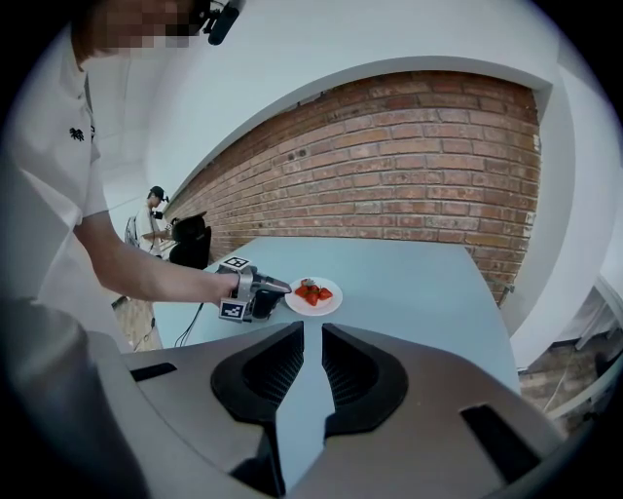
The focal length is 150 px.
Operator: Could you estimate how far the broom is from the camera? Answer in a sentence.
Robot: I can't see the broom here.
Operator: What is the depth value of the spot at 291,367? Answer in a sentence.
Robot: I'd estimate 8.7 centimeters.
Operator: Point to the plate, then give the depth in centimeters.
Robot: 313,297, 37.9 centimeters
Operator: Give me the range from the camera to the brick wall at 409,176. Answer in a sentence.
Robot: It's 47.5 centimeters away.
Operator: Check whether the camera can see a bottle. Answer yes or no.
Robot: no
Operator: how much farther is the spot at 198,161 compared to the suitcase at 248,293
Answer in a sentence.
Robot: I don't see a suitcase.
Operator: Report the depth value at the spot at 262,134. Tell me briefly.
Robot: Roughly 67.7 centimeters from the viewpoint.
